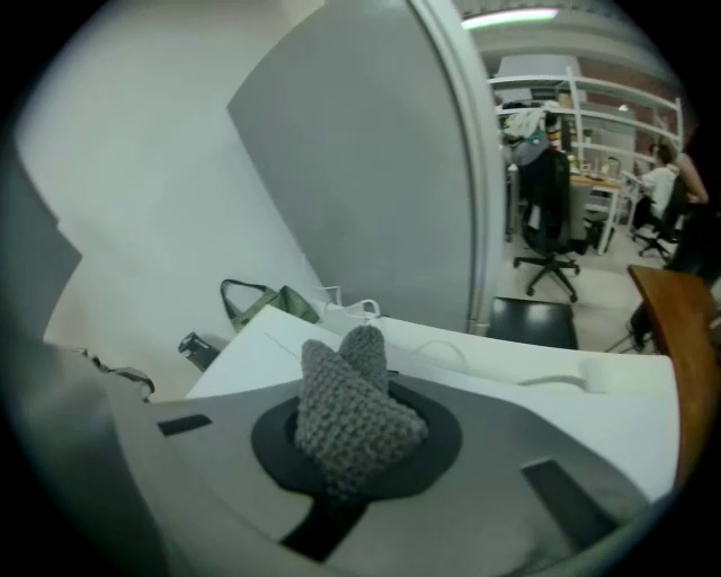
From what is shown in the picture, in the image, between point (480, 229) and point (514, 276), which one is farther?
point (514, 276)

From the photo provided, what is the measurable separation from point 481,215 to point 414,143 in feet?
0.60

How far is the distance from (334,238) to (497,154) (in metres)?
0.43

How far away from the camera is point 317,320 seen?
22.04 inches

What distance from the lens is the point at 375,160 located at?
0.29 metres

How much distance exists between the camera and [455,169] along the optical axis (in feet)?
0.80

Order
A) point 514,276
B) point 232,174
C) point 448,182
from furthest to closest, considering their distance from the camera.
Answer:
point 514,276 > point 232,174 > point 448,182

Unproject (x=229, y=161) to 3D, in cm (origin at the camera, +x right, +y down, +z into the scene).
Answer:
(-43.6, -41.6, 39.9)

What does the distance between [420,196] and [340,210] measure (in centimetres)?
19.9

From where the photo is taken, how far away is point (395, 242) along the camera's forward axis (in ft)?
1.34

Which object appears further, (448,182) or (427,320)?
(427,320)

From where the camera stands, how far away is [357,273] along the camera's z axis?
0.55 meters

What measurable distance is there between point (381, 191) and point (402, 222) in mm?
84

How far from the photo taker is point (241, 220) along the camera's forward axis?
478 mm

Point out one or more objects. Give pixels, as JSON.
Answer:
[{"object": "cloth", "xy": [349, 411]}]

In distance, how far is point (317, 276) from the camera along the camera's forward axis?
66.4 cm

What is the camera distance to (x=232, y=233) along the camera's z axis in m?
0.46

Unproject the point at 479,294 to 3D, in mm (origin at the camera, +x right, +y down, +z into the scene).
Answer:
(302, 18, 384)
